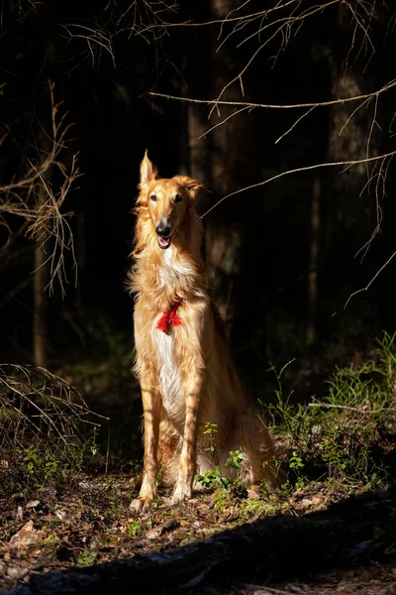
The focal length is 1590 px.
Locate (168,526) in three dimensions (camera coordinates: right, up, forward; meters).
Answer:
(-0.20, -1.53, 10.71)

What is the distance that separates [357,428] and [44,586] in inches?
217

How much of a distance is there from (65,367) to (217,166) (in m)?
7.15

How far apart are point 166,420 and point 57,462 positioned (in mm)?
1099

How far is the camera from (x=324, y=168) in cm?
2975

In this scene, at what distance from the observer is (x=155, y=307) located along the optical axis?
12078 millimetres

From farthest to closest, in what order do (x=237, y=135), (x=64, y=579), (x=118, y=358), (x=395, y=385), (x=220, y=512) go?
(x=118, y=358) → (x=237, y=135) → (x=395, y=385) → (x=220, y=512) → (x=64, y=579)

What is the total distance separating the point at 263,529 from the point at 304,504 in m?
1.27

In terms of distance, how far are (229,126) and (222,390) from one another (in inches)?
216

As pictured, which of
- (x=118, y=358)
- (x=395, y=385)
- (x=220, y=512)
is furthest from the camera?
(x=118, y=358)

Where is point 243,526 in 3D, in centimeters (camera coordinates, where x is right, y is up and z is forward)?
(30, -151, 1052)

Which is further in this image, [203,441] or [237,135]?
[237,135]

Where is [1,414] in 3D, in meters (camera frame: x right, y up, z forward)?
(-1.50, -0.89, 12.17)

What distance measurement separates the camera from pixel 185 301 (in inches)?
474

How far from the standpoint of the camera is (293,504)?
11437 millimetres

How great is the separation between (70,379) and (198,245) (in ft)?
36.5

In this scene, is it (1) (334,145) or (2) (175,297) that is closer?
(2) (175,297)

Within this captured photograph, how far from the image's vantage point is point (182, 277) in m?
12.0

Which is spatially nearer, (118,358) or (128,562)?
(128,562)

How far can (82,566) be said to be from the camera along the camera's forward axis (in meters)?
9.60

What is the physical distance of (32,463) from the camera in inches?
465

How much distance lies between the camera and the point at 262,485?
40.1ft

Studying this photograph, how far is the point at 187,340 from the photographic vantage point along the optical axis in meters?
12.0
